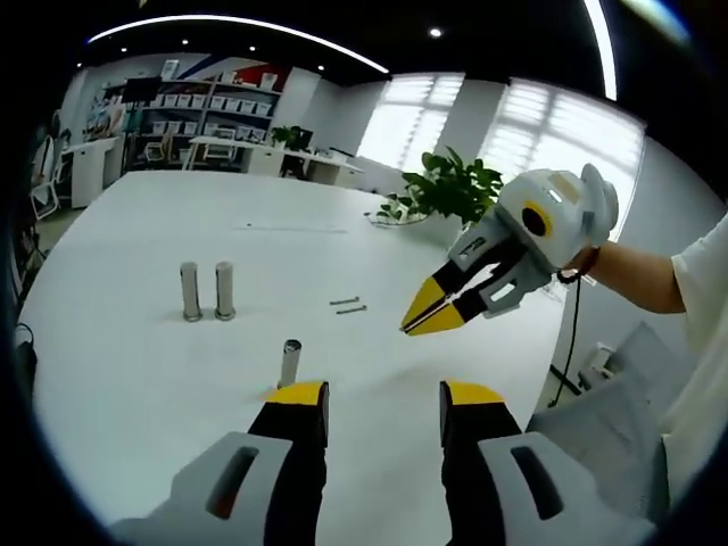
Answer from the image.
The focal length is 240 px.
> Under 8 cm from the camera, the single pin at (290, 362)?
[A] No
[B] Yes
A
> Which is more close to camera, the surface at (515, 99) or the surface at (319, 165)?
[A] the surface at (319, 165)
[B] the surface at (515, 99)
B
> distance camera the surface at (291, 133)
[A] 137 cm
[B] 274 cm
B
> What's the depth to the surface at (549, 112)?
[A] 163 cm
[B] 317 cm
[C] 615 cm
A
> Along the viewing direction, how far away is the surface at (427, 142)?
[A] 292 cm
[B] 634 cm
A
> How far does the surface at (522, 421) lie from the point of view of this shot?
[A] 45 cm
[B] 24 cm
B
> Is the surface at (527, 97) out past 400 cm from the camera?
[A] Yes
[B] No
B
